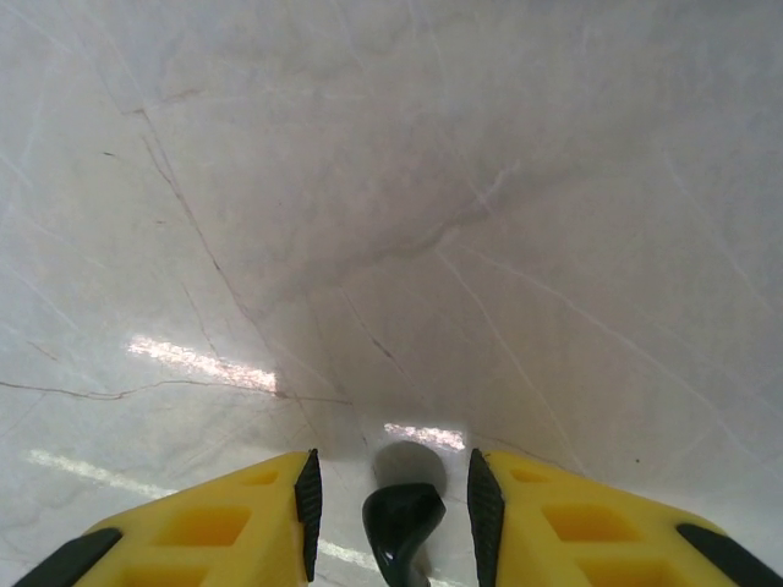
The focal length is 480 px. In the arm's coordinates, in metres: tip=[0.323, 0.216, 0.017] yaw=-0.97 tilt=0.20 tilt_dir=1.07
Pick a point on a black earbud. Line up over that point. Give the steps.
Black earbud: at (404, 530)
Spot straight below the gripper: (396, 457)
Offset right in the image ≈ 0.002 m
Offset up in the image ≈ -0.011 m
Image right, in the arm's axes = (cos(yaw), sin(yaw)) = (cos(-0.97), sin(-0.97)) = (0.565, -0.825)
Image up, in the arm's axes = (-sin(yaw), cos(yaw)) = (0.825, 0.565)
Move = offset right · image right + offset up · image up = 0.002 · (0.565, -0.825) + (-0.011) · (0.825, 0.565) = (-0.008, -0.008) m
New position = tip + move = (0.323, 0.216) + (-0.008, -0.008) = (0.315, 0.208) m
Distance to move = √((-0.008)² + (-0.008)²) = 0.011 m
Lined up already (within 0.02 m)? 0.011 < 0.02, so yes
